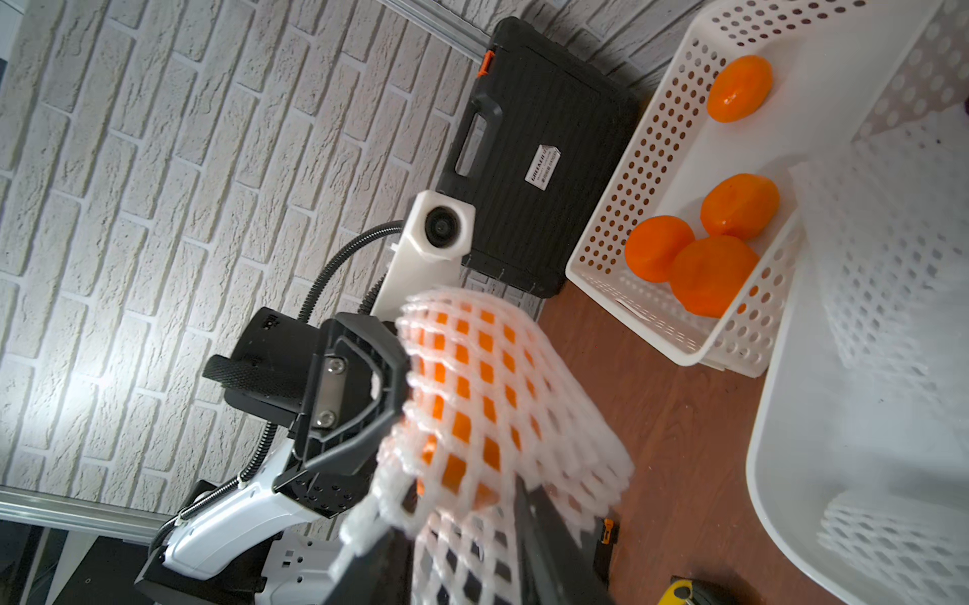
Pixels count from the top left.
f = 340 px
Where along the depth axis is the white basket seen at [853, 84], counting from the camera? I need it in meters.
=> ~0.290 m
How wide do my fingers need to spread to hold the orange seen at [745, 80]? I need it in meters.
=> ~0.053 m
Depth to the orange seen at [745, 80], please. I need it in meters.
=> ~0.357 m
